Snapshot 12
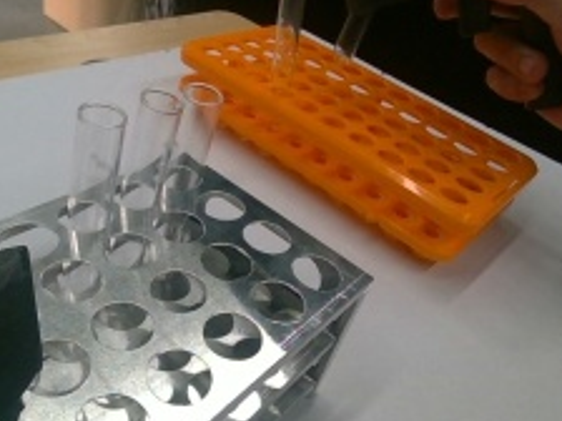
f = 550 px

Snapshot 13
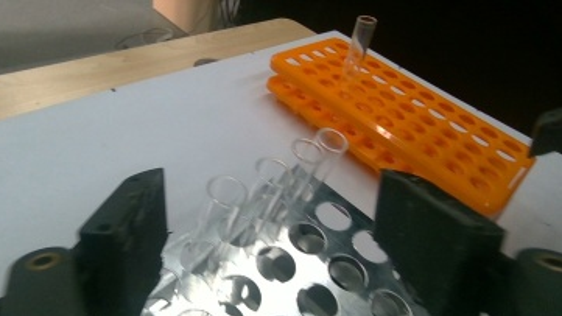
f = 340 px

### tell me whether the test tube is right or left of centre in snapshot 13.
right

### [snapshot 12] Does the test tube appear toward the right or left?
left

